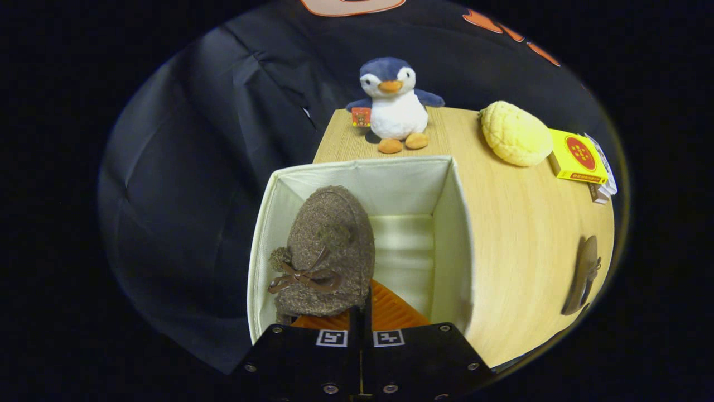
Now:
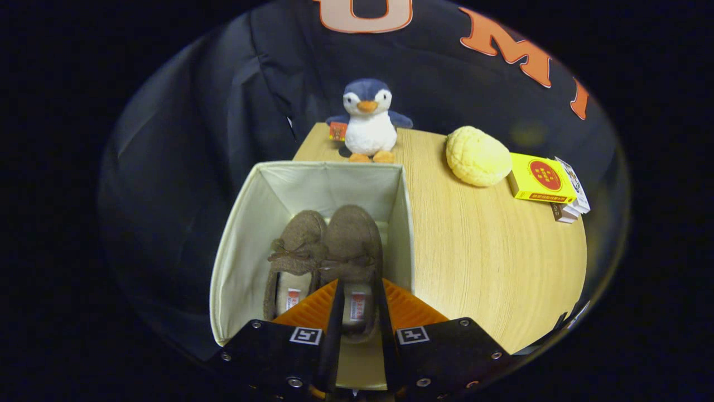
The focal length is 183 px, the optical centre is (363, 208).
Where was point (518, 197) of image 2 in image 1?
[560, 177]
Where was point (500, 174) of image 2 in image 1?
[543, 153]
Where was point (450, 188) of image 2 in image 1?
[493, 169]
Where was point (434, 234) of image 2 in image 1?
[481, 224]
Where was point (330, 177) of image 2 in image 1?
[363, 176]
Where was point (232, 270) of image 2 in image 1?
[267, 294]
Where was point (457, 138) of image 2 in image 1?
[493, 114]
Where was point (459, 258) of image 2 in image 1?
[506, 250]
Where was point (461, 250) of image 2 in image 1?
[509, 240]
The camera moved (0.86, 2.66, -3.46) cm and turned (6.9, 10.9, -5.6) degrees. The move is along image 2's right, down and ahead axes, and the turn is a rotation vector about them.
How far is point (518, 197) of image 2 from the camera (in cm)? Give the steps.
Same point in image 1: (560, 177)
Lens distortion: too large to triangulate
Estimated depth: about 37.3 cm
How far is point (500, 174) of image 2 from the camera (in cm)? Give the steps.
Same point in image 1: (543, 153)
Lens distortion: too large to triangulate
Estimated depth: about 32.9 cm
